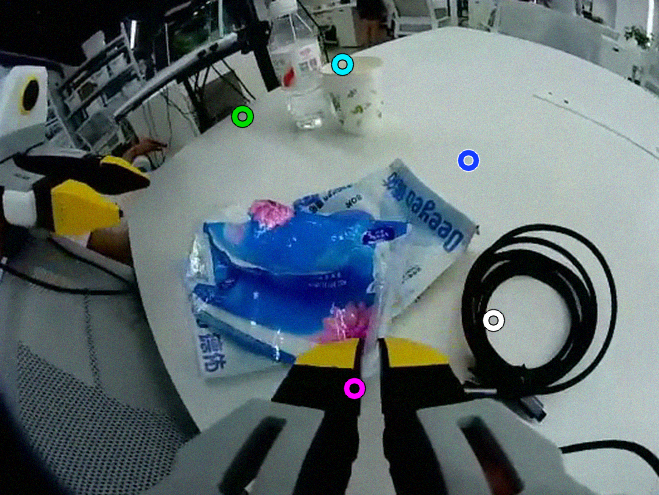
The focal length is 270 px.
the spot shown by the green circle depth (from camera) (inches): 17
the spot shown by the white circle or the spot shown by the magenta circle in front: spot shown by the magenta circle
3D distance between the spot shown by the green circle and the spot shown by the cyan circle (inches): 9
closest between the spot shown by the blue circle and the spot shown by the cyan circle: spot shown by the blue circle
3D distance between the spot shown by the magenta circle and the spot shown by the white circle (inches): 4
